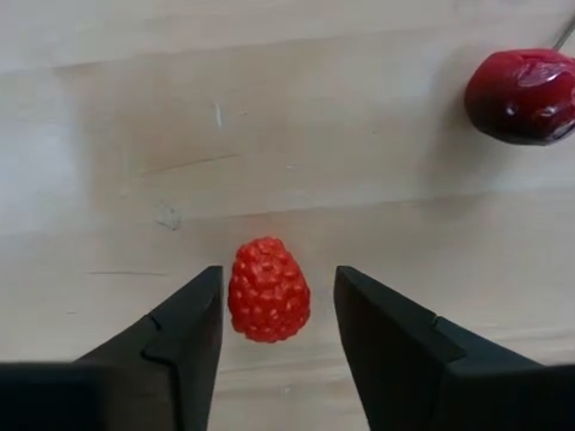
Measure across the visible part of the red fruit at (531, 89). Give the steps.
Real span ≈ 2.0 cm
Edges: (531, 49), (531, 144)
Apparent span = 144 − 49 = 95 px
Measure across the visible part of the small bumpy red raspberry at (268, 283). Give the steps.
Real span ≈ 2.7 cm
Edges: (268, 237), (268, 341)
Apparent span = 341 − 237 = 104 px
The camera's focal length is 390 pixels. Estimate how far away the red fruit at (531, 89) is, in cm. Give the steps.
Distance = focal length × real span ÷ apparent span = 390 × 2.0 ÷ 95 = 8.2 cm
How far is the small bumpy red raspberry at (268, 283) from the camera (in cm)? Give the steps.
Distance = focal length × real span ÷ apparent span = 390 × 2.7 ÷ 104 = 10.1 cm
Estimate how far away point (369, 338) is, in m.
0.082
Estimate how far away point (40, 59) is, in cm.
9.2
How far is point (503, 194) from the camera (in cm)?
10.5
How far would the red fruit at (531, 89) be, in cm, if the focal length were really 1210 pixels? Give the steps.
Distance = focal length × real span ÷ apparent span = 1210 × 2.0 ÷ 95 = 25.5 cm
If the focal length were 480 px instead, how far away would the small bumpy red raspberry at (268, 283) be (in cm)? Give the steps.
Distance = focal length × real span ÷ apparent span = 480 × 2.7 ÷ 104 = 12.5 cm
